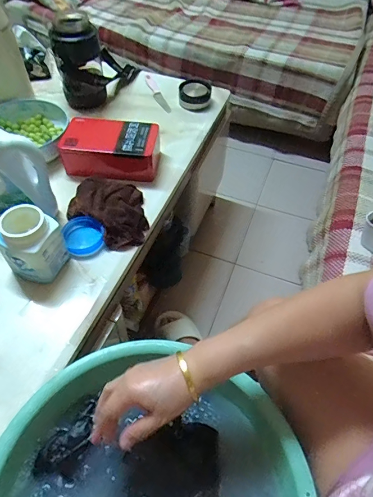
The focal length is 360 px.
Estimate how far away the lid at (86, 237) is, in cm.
67.9
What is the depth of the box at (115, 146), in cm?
79.2
